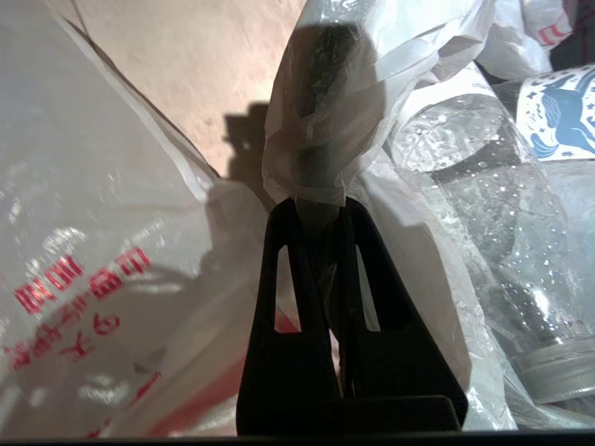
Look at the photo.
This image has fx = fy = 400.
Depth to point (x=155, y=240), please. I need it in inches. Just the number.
12
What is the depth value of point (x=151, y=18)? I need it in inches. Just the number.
15
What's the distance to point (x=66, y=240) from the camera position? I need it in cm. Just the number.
27
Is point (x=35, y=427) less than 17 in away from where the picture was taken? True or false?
true
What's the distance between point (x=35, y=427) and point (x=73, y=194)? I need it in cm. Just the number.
18
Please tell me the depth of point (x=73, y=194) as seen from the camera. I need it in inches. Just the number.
11
